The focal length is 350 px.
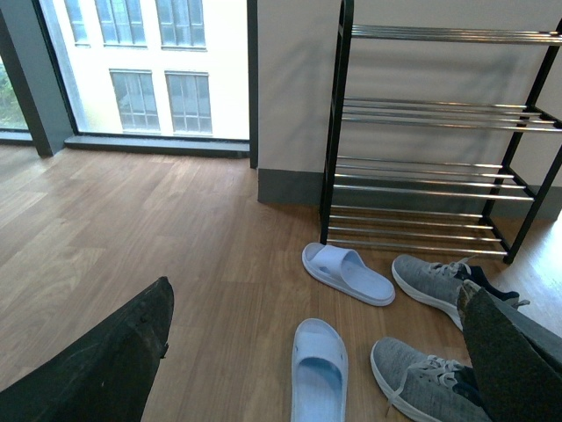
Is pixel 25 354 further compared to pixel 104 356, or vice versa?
pixel 25 354

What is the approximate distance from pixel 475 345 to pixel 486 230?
3.453ft

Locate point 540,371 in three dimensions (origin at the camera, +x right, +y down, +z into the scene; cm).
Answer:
(5.2, 3.1, 6.9)

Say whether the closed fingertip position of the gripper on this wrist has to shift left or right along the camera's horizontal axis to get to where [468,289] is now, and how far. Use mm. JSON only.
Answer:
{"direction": "right", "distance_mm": 42}

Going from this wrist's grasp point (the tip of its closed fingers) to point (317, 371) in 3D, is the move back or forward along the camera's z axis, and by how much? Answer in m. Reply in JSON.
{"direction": "forward", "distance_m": 0.480}

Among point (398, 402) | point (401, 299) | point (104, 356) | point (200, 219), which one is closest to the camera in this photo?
point (104, 356)

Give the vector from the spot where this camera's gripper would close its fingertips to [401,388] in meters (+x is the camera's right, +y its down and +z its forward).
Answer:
(0.183, 0.250, 0.449)

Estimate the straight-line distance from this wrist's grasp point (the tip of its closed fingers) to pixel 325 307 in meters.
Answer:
0.675

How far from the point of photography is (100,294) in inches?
30.23

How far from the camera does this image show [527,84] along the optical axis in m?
0.818

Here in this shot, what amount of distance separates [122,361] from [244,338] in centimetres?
64.3

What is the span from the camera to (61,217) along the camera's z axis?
3.388 feet

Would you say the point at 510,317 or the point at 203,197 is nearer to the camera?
the point at 510,317

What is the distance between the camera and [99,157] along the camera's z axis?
142.7cm

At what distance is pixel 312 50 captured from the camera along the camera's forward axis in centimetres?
82.9

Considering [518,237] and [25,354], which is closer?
[25,354]

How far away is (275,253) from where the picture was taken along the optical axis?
89.2cm

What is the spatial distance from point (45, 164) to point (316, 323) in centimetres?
127.1

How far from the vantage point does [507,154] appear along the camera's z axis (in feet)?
3.104

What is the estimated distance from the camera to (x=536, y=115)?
0.796m

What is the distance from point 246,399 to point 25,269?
2.108ft

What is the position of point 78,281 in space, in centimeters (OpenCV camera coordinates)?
(-46.5, 15.0, 80.0)

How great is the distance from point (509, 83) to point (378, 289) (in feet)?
1.898

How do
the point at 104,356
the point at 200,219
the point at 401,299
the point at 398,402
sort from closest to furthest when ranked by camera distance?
the point at 104,356, the point at 398,402, the point at 401,299, the point at 200,219

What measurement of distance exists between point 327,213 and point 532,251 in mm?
557

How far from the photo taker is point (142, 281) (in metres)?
0.800

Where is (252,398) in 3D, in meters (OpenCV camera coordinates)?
(-0.047, 0.305, 0.583)
